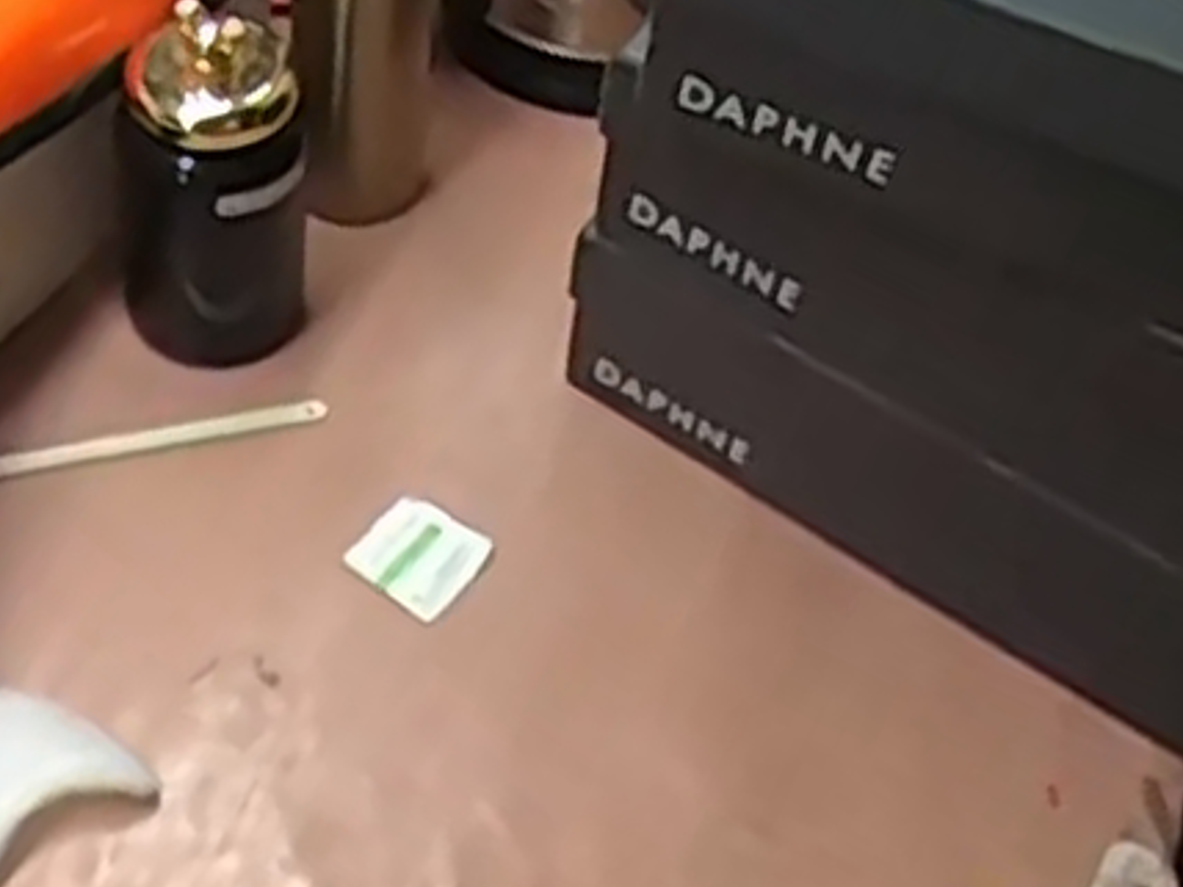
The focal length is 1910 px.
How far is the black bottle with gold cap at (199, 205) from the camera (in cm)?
77.8
